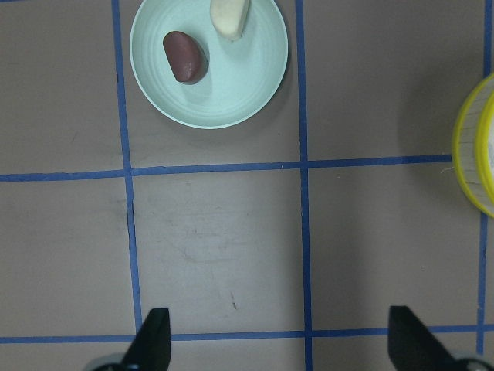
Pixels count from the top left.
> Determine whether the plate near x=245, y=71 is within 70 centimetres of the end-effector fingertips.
Yes
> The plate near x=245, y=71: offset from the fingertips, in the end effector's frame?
Left: 1.7 centimetres / up: 17.5 centimetres / forward: 32.8 centimetres
